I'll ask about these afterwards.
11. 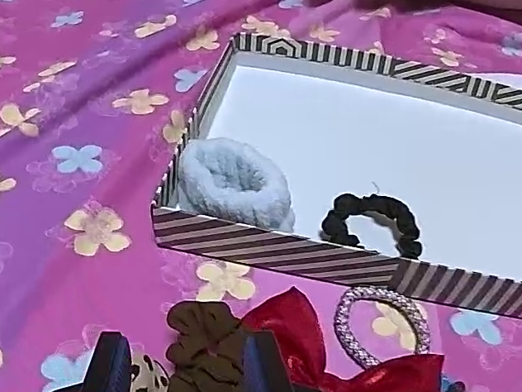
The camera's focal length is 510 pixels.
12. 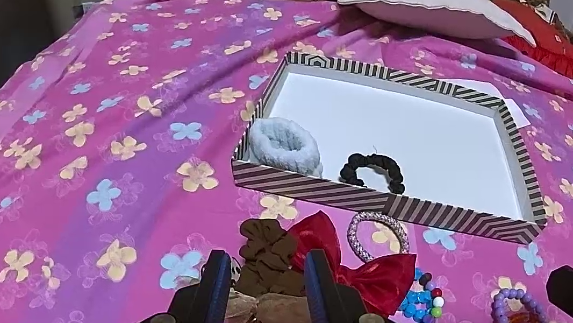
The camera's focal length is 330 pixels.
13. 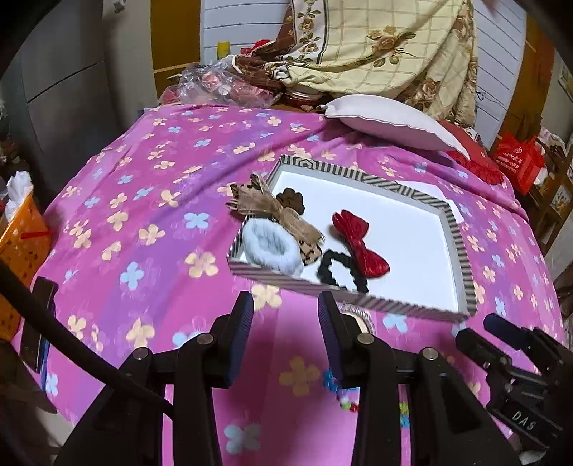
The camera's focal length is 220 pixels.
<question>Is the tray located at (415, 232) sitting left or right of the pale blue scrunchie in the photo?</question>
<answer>Right</answer>
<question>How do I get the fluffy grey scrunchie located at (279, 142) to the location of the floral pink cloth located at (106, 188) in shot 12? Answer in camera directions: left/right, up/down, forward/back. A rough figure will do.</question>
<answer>Left: 187 mm, down: 46 mm, forward: 13 mm</answer>
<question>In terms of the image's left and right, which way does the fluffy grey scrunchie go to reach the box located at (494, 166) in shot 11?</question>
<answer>Right</answer>
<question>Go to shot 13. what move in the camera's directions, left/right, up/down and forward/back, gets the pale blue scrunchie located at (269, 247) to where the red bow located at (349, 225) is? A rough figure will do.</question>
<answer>Right: 104 mm, up: 27 mm, forward: 52 mm</answer>
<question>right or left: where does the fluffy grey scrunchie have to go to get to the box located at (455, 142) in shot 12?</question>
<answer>Right</answer>
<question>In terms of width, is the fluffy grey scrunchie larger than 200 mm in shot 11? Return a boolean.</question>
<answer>False</answer>
